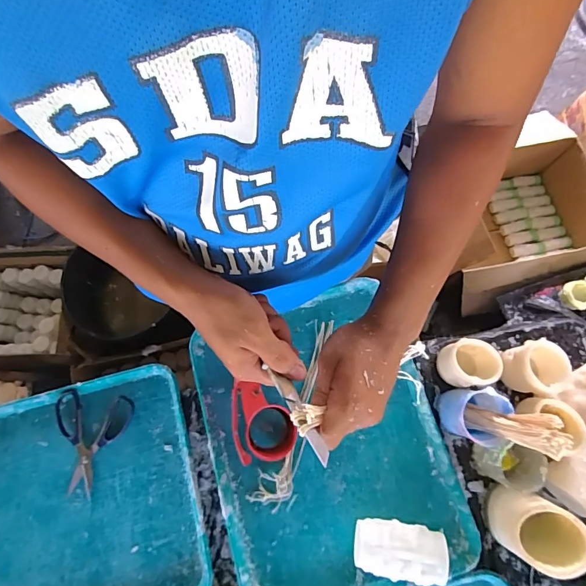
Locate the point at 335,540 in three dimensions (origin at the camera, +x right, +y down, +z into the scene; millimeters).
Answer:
(61, 358, 630)

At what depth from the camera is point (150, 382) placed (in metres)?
0.684

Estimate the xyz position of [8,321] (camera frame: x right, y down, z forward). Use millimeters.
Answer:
(-887, 84, 1251)

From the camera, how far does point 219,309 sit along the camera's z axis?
35.5cm

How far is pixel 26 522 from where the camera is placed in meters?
0.630

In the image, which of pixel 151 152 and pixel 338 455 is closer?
pixel 151 152

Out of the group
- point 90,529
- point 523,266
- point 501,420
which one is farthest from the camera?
point 523,266

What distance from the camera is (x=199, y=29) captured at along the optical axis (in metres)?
0.212

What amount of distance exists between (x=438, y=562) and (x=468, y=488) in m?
0.119

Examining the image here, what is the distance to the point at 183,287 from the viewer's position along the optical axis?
0.360m

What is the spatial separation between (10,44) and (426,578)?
711mm

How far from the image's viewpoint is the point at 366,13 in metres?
0.207

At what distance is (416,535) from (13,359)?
112.8cm

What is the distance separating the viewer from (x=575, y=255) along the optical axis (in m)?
1.240

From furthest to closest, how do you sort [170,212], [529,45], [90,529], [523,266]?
[523,266]
[90,529]
[170,212]
[529,45]

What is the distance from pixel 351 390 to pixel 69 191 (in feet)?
1.033

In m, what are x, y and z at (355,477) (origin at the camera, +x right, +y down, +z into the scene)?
(0.093, 0.277, 0.647)

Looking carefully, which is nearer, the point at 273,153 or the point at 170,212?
the point at 273,153

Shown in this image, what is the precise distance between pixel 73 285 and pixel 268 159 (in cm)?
105.3

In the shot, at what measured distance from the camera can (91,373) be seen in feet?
3.682

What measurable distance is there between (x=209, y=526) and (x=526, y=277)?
3.500 feet

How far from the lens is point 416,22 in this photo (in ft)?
0.696

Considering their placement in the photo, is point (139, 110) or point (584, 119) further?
point (584, 119)
